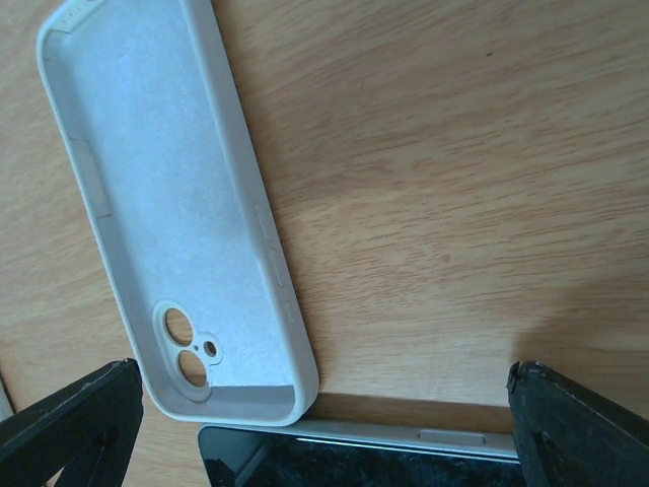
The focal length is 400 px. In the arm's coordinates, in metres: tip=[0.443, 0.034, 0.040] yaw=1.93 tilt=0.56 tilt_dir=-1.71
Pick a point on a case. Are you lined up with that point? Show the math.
Case: at (153, 203)
Going straight down, the gripper lands at: (366, 340)
Offset right in the picture ~ -0.079 m
Offset up in the picture ~ 0.037 m
Picture right, in the arm's axes = (cos(yaw), sin(yaw)) = (cos(1.93), sin(1.93)) = (-0.352, 0.936)
Picture up, in the arm's axes = (-sin(yaw), cos(yaw)) = (-0.936, -0.352)
Move = offset right * picture right + offset up * picture up = -0.079 * (-0.352, 0.936) + 0.037 * (-0.936, -0.352) = (-0.007, -0.087) m
New position = tip + move = (0.443, 0.034) + (-0.007, -0.087) = (0.436, -0.053) m
Length of the move = sqrt((-0.007)**2 + (-0.087)**2) = 0.087 m
Lined up (within 0.02 m)? 0.087 >= 0.02, so no
